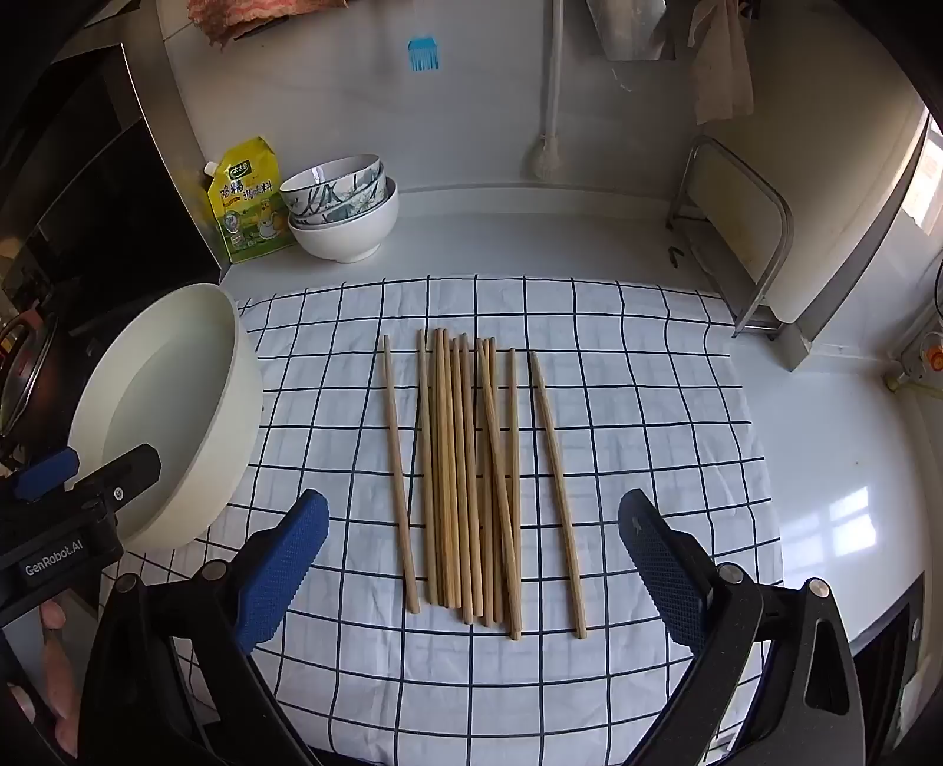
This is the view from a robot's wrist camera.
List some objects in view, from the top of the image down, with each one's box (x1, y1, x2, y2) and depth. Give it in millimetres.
metal rack: [666, 134, 794, 336], 323 mm
yellow seasoning pouch: [208, 137, 294, 263], 397 mm
white bowl: [279, 154, 381, 217], 287 mm
white bowl: [290, 164, 387, 227], 324 mm
white bowl: [289, 176, 400, 263], 352 mm
white checkered cloth: [118, 278, 782, 766], 297 mm
wooden chopstick: [436, 329, 455, 608], 239 mm
wooden chopstick: [417, 330, 438, 605], 252 mm
wooden chopstick: [383, 335, 420, 614], 220 mm
wooden chopstick: [477, 339, 522, 640], 262 mm
wooden chopstick: [530, 351, 587, 639], 215 mm
wooden chopstick: [477, 360, 495, 626], 236 mm

